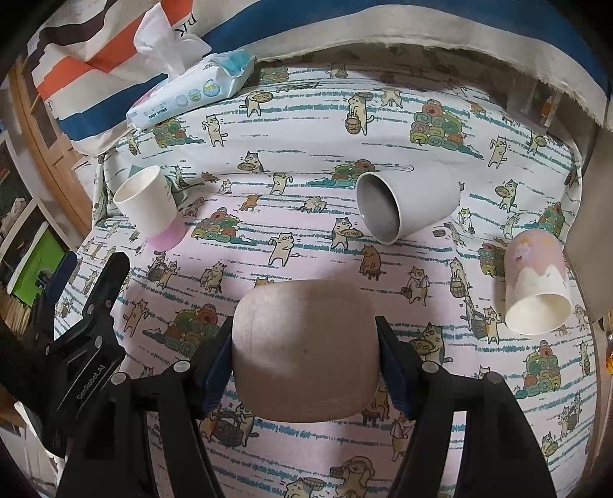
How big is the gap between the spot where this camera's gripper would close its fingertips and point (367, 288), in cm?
11.8

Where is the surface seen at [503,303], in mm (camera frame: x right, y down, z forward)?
(224, 51, 195)

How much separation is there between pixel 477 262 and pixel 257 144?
1.051ft

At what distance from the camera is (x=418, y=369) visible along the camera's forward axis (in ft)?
0.23

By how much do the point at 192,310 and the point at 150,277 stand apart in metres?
0.10

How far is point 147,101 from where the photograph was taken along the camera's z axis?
0.24 meters

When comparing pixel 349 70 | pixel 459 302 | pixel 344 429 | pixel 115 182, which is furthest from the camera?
pixel 115 182

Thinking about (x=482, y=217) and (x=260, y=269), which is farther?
(x=482, y=217)

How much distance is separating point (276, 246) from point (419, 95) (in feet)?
0.84

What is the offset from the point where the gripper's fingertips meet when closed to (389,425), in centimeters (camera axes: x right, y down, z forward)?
(6.5, 9.8, 1.6)

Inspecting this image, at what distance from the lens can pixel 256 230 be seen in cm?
29.9

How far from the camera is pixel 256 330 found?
3.67 inches

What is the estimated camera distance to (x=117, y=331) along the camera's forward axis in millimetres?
221

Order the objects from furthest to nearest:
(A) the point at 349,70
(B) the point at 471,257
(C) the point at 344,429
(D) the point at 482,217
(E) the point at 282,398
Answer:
(D) the point at 482,217 → (A) the point at 349,70 → (B) the point at 471,257 → (C) the point at 344,429 → (E) the point at 282,398

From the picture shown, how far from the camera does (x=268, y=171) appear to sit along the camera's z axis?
0.33 metres

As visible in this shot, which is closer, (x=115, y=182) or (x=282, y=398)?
(x=282, y=398)

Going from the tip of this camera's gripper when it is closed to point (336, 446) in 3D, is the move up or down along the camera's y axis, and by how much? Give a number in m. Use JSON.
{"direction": "down", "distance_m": 0.112}

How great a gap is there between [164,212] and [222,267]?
0.11 m

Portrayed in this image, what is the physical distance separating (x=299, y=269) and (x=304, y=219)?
77 millimetres

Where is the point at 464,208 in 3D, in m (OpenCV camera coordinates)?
(0.240, -0.076, 0.294)

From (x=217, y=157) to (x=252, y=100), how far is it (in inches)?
4.12

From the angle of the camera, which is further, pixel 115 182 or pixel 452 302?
pixel 115 182

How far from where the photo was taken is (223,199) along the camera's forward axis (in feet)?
1.13

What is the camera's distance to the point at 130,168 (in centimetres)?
35.9

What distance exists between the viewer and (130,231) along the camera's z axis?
0.35 m

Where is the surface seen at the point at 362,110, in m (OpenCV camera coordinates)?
(0.065, -0.172, 0.230)

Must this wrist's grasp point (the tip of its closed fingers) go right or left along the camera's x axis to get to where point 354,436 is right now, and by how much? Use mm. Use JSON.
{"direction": "right", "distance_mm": 37}
